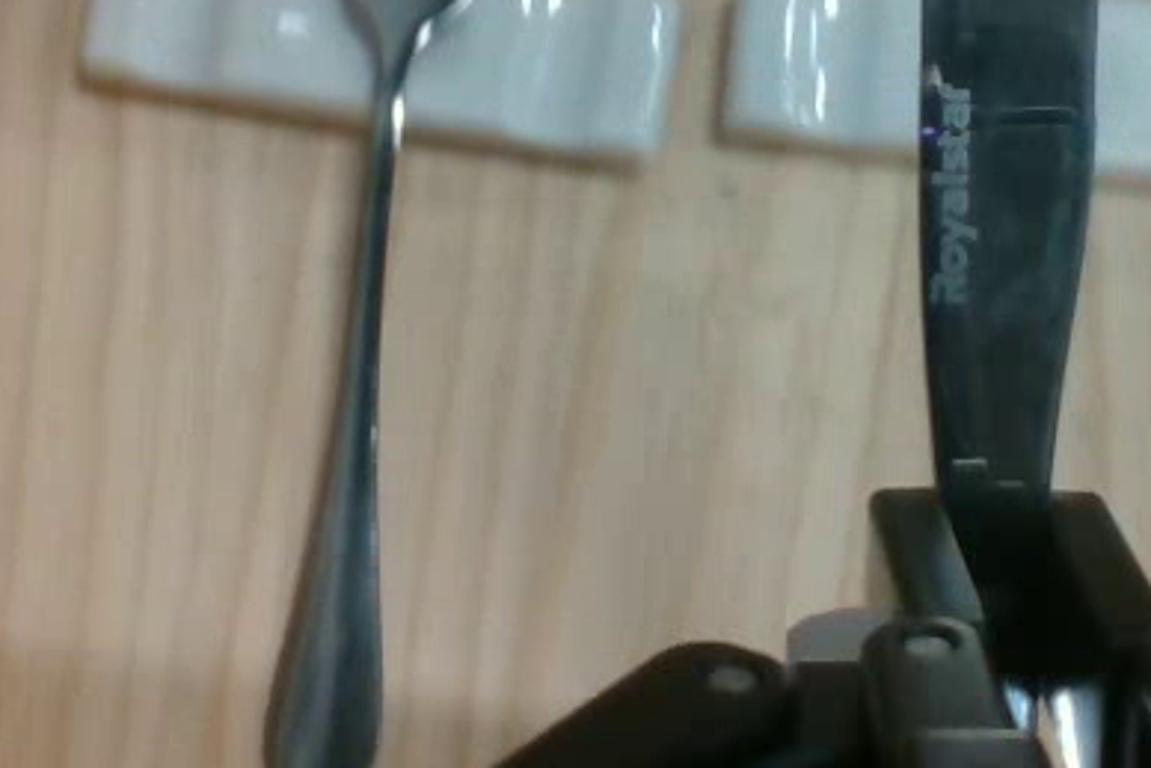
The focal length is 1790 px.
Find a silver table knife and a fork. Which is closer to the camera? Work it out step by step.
Silver table knife: pixel (1001, 60), depth ≈ 17.5 cm
Fork: pixel (381, 244), depth ≈ 35.5 cm
Compare the depths: 17.5 < 35.5
Answer: silver table knife
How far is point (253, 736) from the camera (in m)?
0.345
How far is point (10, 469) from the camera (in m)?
0.354
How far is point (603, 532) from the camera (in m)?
0.348
